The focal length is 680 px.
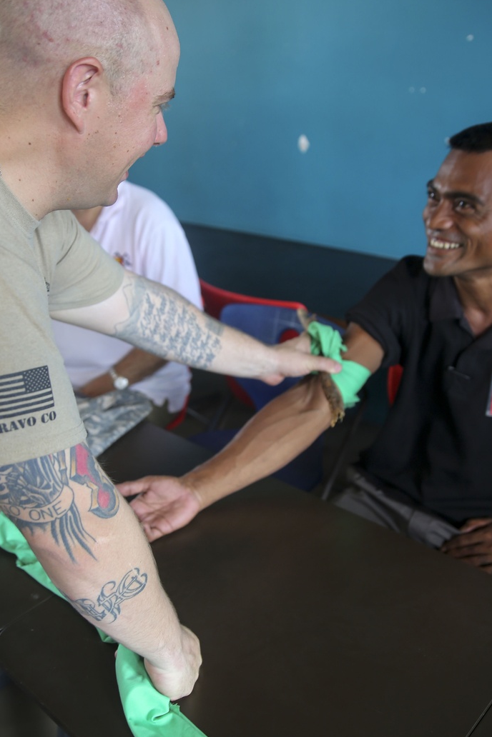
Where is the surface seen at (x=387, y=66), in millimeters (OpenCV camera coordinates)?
(563, -1206, 2748)

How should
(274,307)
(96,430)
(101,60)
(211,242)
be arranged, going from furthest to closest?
(211,242)
(274,307)
(96,430)
(101,60)

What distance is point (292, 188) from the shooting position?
3.19 meters

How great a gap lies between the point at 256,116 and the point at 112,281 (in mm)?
2117

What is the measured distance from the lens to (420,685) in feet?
3.34

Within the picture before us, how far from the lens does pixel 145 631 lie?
2.93ft

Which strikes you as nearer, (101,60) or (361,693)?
(101,60)

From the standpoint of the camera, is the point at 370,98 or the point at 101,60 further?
the point at 370,98

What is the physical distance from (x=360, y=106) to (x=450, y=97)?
39 centimetres

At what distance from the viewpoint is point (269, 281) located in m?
3.25

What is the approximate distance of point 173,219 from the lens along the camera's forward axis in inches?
89.7

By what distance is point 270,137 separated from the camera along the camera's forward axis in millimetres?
3183

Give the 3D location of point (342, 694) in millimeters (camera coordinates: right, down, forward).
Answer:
(142, 481, 997)

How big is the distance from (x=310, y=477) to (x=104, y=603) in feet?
4.41

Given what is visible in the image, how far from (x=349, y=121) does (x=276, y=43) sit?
49 cm

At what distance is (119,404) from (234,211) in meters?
1.93

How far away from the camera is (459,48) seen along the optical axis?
2.57 meters

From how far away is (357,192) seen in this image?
3.00 meters

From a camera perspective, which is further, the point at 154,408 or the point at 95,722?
the point at 154,408

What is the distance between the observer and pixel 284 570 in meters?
1.22

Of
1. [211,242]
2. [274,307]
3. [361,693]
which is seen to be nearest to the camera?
[361,693]

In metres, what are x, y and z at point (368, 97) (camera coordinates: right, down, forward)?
(0.50, -1.12, 2.84)

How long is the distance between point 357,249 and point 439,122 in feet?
2.06
